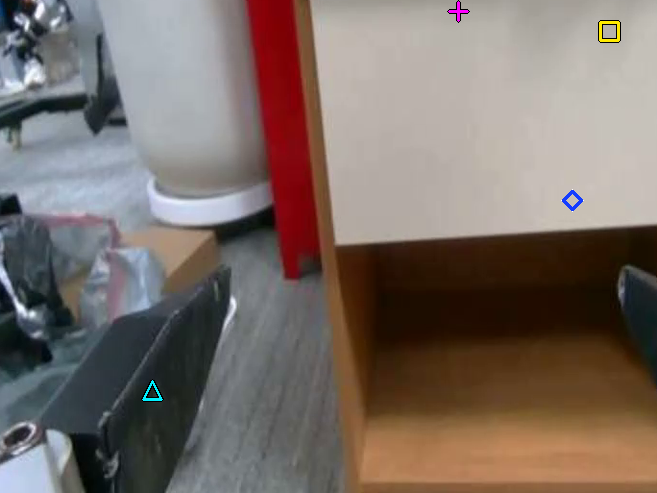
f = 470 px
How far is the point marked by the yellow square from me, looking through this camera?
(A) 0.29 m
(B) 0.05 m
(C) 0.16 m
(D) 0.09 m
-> A
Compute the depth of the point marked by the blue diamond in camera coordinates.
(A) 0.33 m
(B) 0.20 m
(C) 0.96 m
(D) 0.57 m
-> A
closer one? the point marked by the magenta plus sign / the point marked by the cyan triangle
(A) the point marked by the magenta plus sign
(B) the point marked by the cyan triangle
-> B
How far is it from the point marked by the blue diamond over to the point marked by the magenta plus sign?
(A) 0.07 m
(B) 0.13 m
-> B
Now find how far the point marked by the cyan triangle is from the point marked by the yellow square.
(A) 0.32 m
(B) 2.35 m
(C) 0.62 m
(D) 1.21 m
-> A
